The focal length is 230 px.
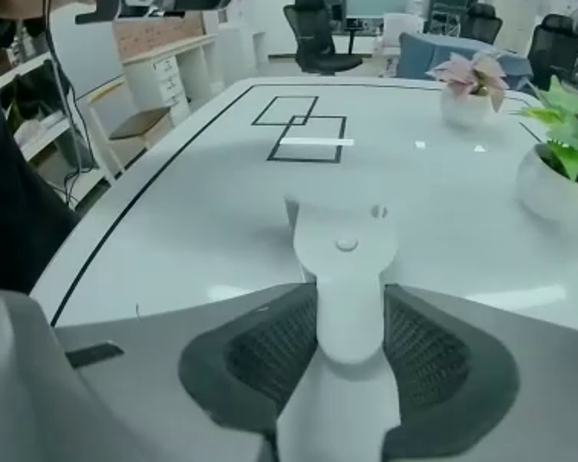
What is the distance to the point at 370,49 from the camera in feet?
10.559

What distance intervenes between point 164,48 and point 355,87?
286.2 centimetres

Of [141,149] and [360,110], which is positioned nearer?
[360,110]

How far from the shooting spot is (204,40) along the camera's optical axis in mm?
2252

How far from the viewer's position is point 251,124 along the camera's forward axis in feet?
0.882

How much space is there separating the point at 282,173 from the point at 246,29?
4.277 metres

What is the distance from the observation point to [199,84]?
2.684m

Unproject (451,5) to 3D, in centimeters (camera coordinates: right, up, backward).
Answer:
(277.8, 406.1, -218.2)

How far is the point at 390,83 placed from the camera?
31.2 cm

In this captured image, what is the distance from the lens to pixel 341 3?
2888mm

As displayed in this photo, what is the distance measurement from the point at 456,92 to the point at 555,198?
0.484 ft

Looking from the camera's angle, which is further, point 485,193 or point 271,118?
point 271,118

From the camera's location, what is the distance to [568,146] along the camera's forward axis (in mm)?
67

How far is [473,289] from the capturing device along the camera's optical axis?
10.5cm

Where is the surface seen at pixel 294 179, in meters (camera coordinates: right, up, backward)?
(0.004, 0.042, -0.191)

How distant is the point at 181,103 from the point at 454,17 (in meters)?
4.907

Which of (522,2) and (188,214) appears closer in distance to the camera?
(188,214)

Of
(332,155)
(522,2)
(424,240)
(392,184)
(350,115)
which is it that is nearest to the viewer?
(424,240)

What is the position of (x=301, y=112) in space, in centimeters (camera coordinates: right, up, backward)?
(1.1, 15.1, -27.4)

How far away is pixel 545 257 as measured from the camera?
0.096 m

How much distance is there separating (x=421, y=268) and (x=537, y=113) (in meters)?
0.124

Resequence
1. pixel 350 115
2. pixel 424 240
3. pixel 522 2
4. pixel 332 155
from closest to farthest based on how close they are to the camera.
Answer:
pixel 424 240 < pixel 332 155 < pixel 350 115 < pixel 522 2
